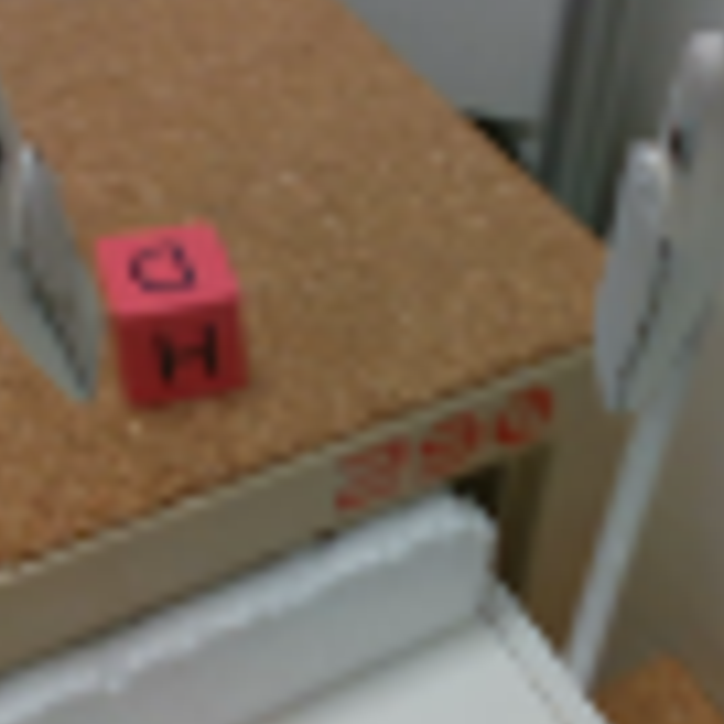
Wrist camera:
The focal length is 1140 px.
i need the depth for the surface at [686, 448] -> 46.8 centimetres
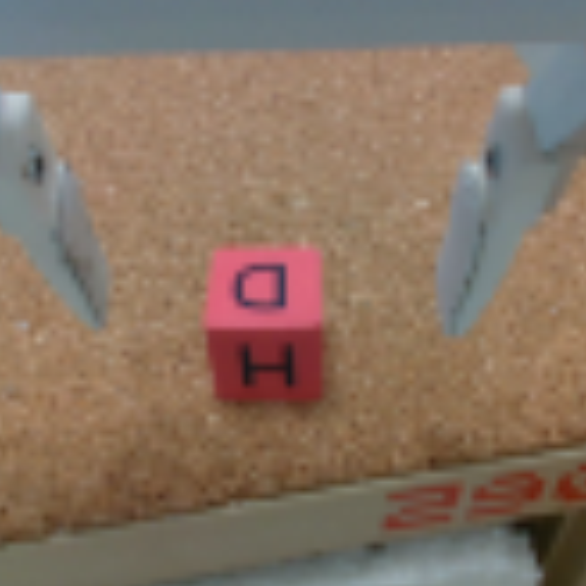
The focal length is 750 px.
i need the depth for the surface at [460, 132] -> 34.5 centimetres
